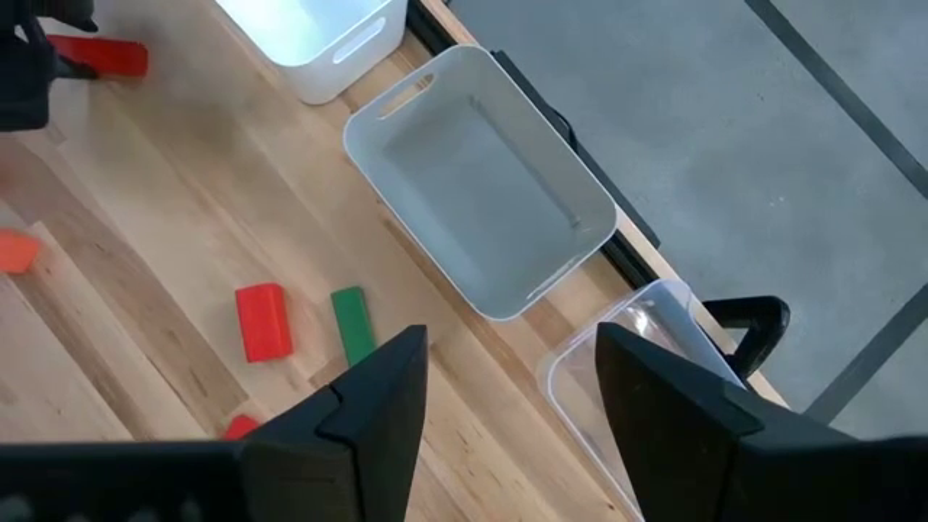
Distance from the claw tips to the green block at pixel column 355, row 331 is estimated at 12.2 inches.
The distance from the fingertips to the orange-red block at pixel column 258, row 299 is 12.8 inches.
From where the picture was taken, the white bin at pixel column 500, row 203 is about 17.3 inches away.
